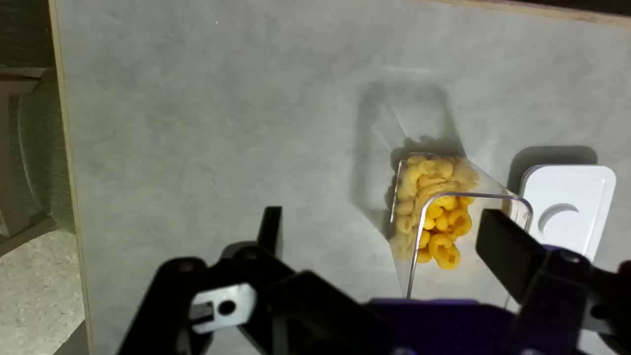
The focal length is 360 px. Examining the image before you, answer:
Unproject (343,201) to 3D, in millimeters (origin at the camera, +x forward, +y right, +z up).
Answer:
(514, 38, -32)

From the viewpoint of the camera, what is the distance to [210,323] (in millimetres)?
112

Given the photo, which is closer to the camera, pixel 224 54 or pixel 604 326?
pixel 604 326

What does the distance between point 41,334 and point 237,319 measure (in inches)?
77.52

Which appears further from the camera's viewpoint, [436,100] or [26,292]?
[26,292]

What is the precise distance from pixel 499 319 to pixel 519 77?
1.426ft

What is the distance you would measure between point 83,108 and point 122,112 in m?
0.054

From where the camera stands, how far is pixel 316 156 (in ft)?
1.615

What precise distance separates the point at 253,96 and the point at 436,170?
0.807ft

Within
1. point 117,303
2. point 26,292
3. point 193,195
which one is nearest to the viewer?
point 193,195

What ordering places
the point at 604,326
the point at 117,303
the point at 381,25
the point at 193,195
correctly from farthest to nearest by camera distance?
1. the point at 117,303
2. the point at 193,195
3. the point at 381,25
4. the point at 604,326

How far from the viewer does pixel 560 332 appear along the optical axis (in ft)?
0.249

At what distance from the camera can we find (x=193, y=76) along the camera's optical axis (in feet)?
1.528

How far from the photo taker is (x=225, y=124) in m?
0.485

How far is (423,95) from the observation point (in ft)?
1.496

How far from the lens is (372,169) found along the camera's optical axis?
49.4cm

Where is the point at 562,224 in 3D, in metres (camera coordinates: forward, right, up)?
(0.470, 0.319, -0.059)

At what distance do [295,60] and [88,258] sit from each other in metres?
0.452

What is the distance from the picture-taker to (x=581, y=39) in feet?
1.386

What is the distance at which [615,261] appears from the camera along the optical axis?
1.709 ft

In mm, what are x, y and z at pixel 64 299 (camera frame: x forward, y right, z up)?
(1505, -1050, -499)

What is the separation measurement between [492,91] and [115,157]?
512 millimetres

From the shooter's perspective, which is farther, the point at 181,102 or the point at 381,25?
the point at 181,102
